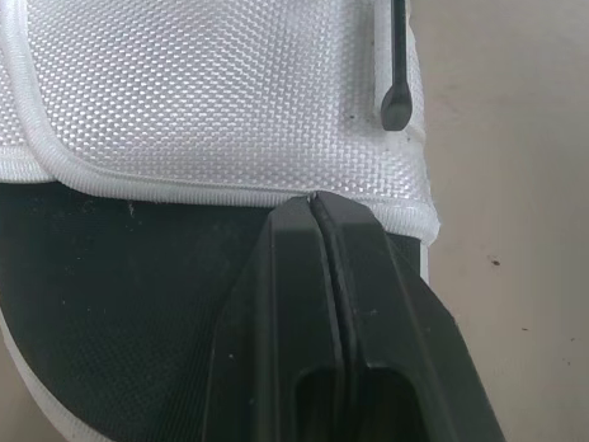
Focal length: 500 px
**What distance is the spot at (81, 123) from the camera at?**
Around 103 mm.

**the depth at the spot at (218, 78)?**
Around 104 mm.

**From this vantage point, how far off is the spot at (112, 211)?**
Around 101 mm.

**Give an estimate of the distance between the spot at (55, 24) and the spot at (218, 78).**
Around 47 mm.

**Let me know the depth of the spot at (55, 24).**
Around 115 mm.

